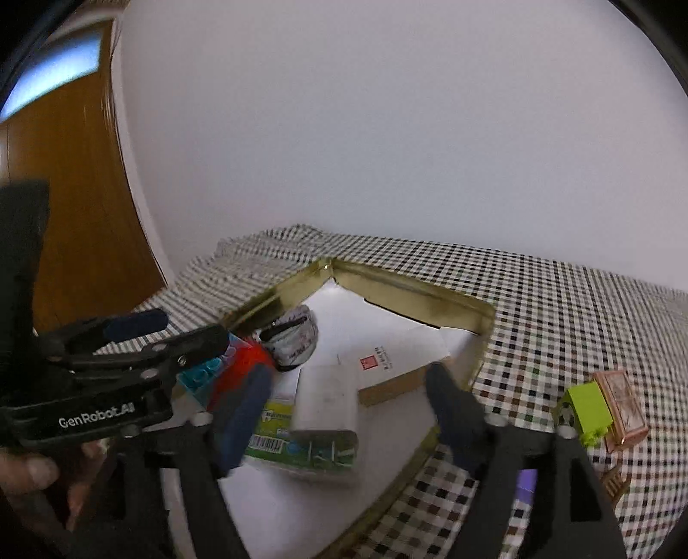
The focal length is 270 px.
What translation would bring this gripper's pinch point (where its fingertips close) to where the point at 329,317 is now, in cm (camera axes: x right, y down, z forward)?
(-2.2, -0.6, 17.5)

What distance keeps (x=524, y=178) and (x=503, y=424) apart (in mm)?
364

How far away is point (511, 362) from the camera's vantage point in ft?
0.675

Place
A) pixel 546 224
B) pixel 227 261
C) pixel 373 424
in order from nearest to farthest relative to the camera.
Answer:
pixel 373 424
pixel 546 224
pixel 227 261

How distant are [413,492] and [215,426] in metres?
0.138

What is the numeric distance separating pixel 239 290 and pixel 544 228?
48.5 cm

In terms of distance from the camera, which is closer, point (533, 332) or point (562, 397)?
point (562, 397)

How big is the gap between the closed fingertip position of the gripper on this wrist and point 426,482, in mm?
104

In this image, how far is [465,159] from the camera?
1.009ft

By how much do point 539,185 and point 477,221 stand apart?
4.66 inches

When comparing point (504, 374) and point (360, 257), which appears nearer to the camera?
point (504, 374)

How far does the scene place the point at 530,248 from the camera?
1.141 feet

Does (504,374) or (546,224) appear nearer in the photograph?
(504,374)

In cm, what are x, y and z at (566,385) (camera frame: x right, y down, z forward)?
(19.6, 8.5, 16.5)

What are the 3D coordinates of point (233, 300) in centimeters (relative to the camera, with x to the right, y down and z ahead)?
(-16.5, 1.5, 35.9)

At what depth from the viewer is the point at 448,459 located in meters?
0.147

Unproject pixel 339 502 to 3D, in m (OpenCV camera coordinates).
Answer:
(-0.006, 0.138, 0.132)

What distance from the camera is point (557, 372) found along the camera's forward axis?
0.592ft

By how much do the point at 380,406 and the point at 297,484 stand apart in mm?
89

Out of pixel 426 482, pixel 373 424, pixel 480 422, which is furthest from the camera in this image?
pixel 373 424

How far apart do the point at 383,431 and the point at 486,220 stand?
32.6 cm

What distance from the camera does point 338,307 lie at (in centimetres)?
31.7

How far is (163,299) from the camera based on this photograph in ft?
1.312

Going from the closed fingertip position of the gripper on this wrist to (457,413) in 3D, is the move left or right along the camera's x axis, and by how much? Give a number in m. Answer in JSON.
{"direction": "right", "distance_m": 0.034}

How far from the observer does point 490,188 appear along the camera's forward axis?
12.53 inches

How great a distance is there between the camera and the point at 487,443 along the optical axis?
0.061 meters

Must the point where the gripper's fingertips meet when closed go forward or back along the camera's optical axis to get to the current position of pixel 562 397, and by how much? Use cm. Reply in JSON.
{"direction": "forward", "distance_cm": 2.9}
